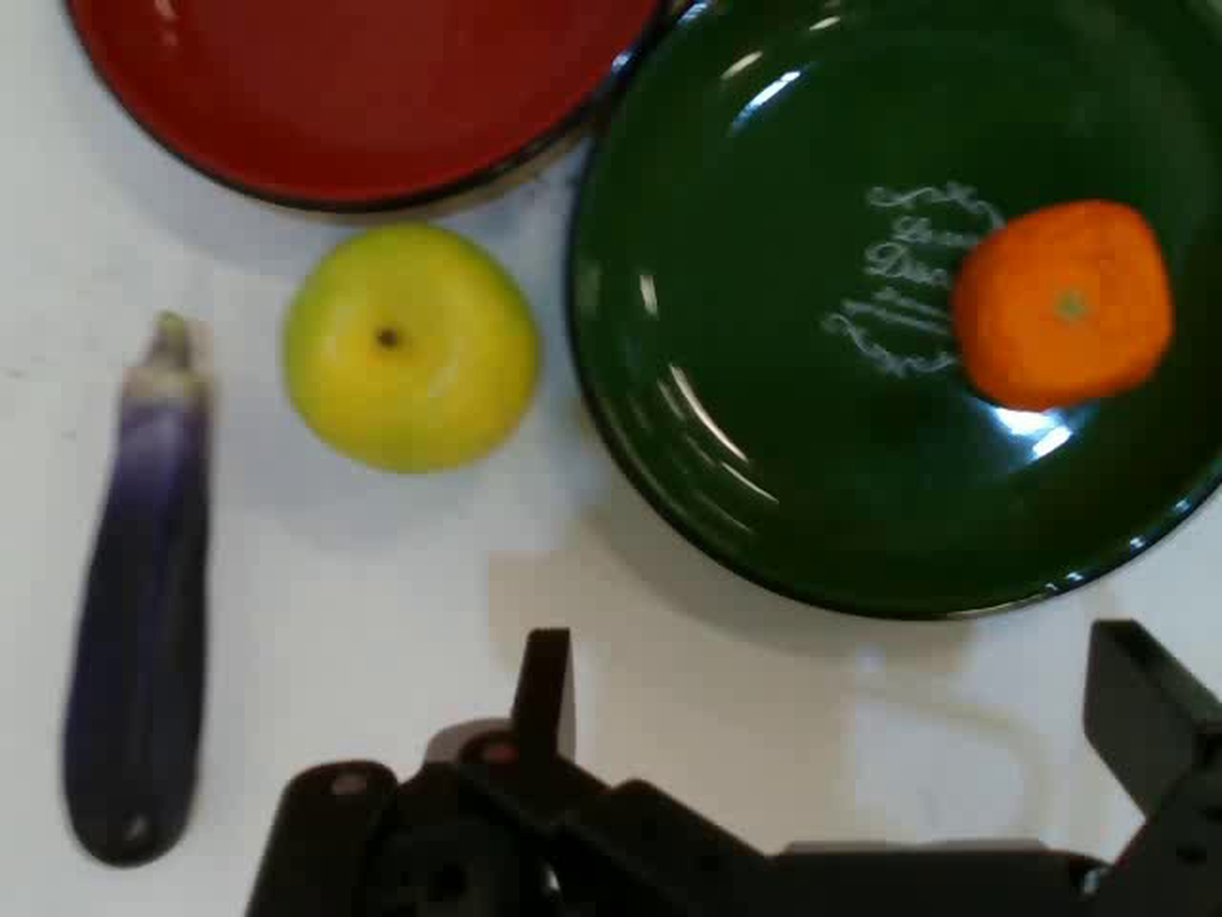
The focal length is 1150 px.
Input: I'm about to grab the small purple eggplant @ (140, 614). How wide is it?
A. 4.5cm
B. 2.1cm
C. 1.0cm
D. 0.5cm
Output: A
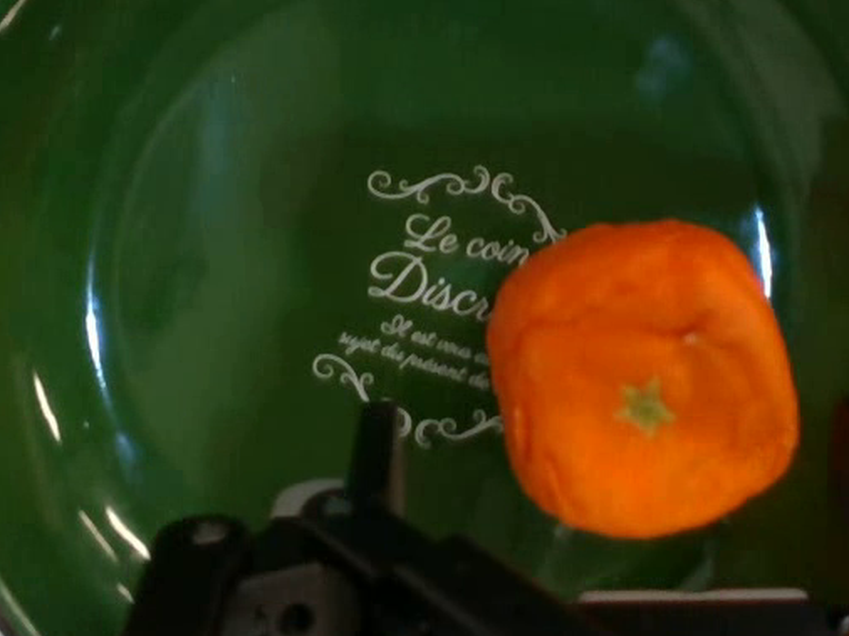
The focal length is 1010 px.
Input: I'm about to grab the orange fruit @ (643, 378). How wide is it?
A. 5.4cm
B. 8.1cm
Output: A
